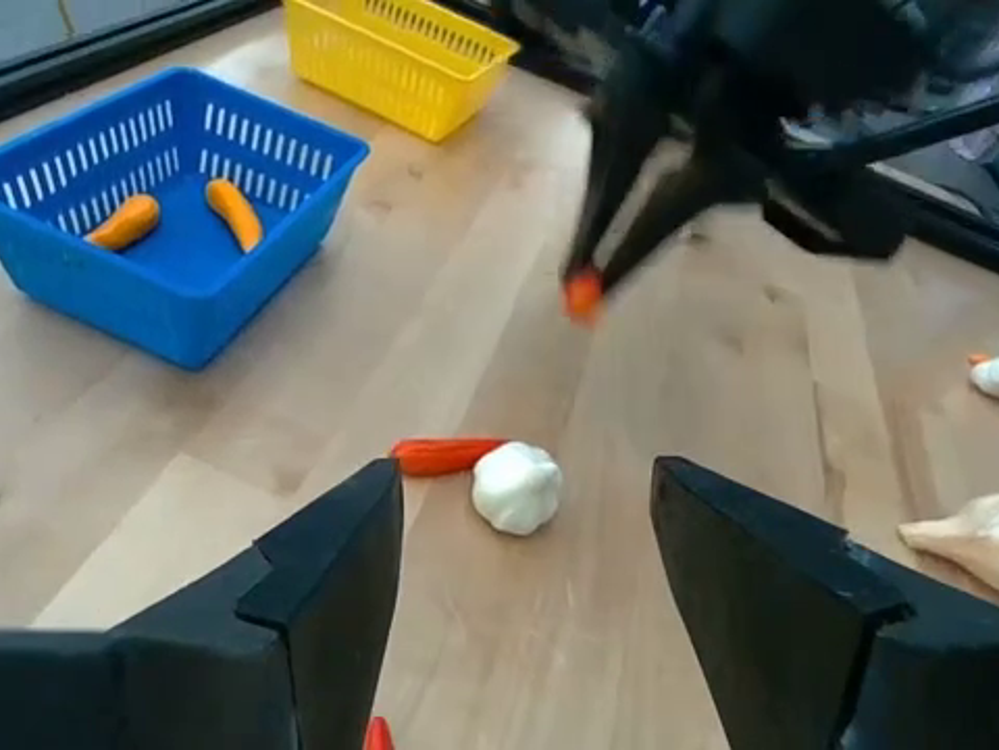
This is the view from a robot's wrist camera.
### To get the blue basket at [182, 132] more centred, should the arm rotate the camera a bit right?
No

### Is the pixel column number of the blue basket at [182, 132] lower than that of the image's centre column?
Yes

